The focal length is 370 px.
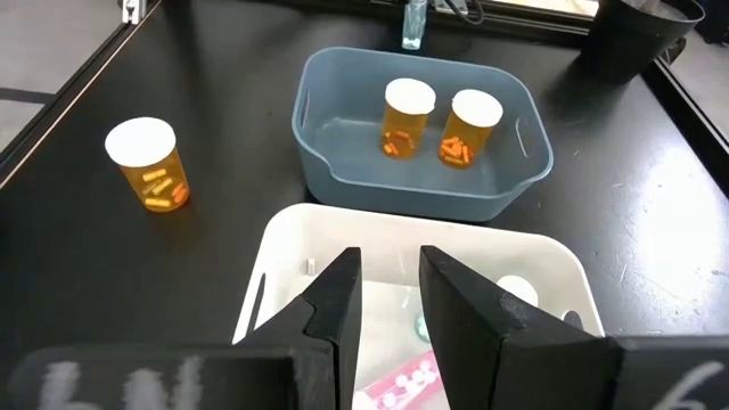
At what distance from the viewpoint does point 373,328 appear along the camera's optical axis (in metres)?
0.263

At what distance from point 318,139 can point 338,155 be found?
0.084 ft

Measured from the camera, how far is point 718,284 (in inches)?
12.61

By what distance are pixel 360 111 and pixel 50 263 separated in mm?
291

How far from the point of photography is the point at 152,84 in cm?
40.2

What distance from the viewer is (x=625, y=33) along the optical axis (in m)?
0.461

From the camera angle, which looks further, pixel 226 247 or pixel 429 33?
pixel 429 33

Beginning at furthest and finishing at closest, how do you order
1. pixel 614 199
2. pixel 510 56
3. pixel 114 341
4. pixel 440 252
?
1. pixel 510 56
2. pixel 614 199
3. pixel 114 341
4. pixel 440 252

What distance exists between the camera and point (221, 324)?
255mm

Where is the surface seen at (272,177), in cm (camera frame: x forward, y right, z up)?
(34.0, -8.3, 2.2)

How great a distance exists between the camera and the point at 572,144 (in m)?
0.417

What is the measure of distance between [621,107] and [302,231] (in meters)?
0.462

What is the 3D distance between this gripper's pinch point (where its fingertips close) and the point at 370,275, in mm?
174

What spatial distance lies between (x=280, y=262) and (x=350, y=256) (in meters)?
0.156

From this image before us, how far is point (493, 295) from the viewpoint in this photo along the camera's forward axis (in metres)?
0.073

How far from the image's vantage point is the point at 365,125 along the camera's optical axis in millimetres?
390

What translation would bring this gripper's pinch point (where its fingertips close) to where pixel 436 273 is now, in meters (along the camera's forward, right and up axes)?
(-0.023, 0.007, 0.002)

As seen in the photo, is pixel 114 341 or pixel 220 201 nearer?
pixel 114 341

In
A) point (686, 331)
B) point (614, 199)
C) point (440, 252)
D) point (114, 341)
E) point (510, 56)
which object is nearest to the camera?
point (440, 252)

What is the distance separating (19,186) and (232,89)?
209mm

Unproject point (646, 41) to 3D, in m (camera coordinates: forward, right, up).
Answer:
(0.456, 0.355, 0.199)

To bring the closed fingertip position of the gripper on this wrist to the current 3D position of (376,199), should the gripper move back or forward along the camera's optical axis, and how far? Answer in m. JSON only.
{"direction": "forward", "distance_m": 0.190}

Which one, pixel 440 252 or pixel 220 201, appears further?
pixel 220 201

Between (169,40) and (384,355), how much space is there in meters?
0.450

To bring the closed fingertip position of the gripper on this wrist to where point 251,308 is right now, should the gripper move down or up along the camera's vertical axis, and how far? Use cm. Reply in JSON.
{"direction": "down", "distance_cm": 3.8}

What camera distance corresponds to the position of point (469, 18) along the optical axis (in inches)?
21.80

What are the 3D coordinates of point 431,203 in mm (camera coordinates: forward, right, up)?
(296, 55, -2)
